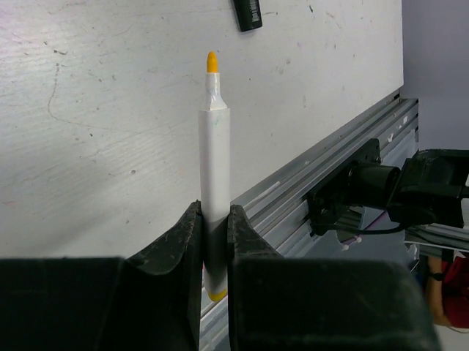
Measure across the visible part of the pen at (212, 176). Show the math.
Real size ≈ 1.3 cm
Edges: (200, 176), (229, 176)
Size in pixels = 229 - 200 = 29 px
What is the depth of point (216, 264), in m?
0.130
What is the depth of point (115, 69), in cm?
19.3
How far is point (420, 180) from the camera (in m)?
0.330
